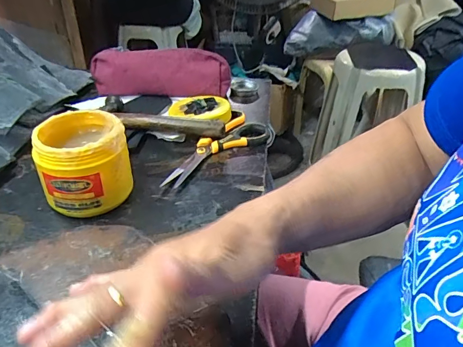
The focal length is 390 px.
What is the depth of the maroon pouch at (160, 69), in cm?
63.8
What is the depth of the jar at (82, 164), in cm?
43.0
